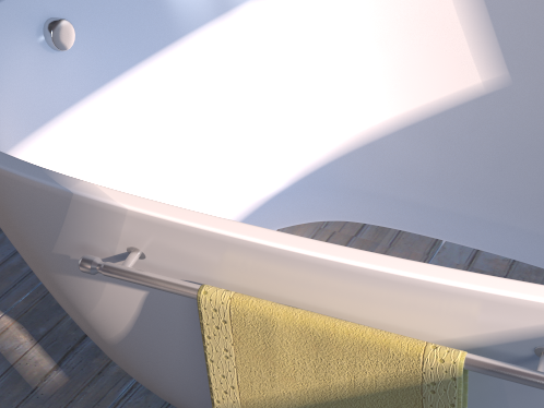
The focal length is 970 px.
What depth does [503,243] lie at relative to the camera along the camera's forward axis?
7.28 ft

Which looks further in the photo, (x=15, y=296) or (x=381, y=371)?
(x=15, y=296)

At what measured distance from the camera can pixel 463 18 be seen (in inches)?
84.7

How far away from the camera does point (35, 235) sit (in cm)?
153

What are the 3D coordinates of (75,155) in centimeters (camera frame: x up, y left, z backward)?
(10, 41, -209)

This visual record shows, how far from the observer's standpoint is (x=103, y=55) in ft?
7.14

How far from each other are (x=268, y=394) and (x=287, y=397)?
3 cm

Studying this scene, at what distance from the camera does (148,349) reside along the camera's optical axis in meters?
1.61

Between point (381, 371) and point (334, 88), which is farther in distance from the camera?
point (334, 88)

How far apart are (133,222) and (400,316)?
38cm

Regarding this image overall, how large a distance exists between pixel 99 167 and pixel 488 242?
90 cm

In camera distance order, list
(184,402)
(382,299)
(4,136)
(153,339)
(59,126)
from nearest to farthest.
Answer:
(382,299)
(153,339)
(184,402)
(4,136)
(59,126)

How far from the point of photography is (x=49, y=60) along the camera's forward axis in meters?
2.06

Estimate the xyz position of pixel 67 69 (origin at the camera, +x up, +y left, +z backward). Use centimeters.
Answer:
(29, 44, -210)

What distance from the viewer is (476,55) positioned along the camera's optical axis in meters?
2.16

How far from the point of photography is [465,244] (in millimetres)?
2246

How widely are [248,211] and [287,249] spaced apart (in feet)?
3.86

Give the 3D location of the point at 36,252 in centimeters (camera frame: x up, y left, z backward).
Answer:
(-8, 37, -159)

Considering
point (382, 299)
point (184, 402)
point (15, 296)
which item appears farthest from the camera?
point (15, 296)

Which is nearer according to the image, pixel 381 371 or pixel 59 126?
pixel 381 371

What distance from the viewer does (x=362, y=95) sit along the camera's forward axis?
2.34m

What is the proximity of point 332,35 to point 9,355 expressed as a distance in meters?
1.02

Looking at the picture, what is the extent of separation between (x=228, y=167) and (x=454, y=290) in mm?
1305
